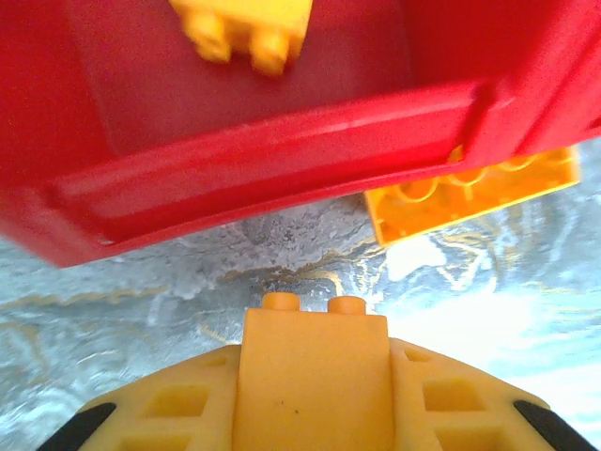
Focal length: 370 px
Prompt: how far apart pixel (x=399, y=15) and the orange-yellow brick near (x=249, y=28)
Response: about 2.2 in

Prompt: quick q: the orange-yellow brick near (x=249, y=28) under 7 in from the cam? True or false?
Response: true

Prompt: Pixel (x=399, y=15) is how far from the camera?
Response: about 4.5 in

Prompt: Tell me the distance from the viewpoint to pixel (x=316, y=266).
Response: about 5.1 in

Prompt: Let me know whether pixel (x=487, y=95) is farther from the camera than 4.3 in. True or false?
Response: false

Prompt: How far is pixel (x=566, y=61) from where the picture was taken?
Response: about 2.7 in

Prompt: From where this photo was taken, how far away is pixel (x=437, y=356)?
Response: about 3.1 in

